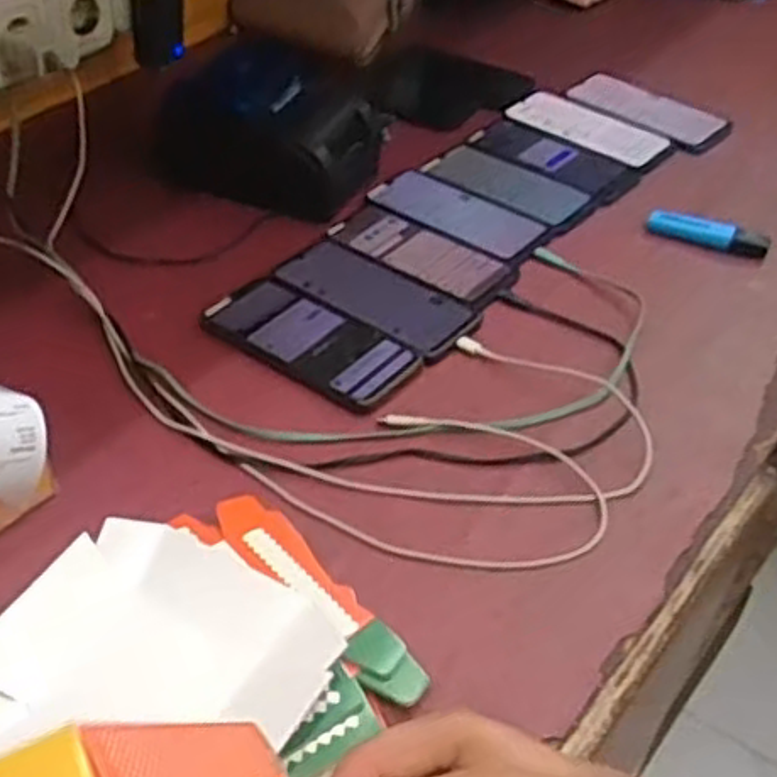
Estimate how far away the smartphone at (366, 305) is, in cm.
82.7
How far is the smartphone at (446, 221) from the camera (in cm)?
91.3
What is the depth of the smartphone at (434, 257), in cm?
86.9
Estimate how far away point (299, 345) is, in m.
0.776
